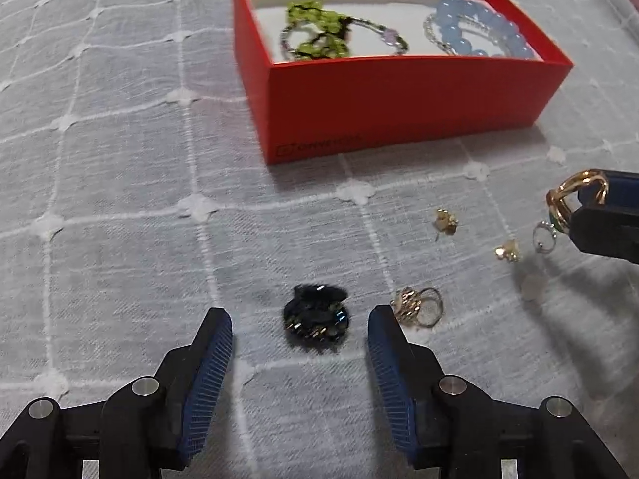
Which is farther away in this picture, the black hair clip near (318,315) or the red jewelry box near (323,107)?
The red jewelry box
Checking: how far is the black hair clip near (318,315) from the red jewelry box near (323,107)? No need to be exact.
0.08 m
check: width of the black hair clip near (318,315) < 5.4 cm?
Yep
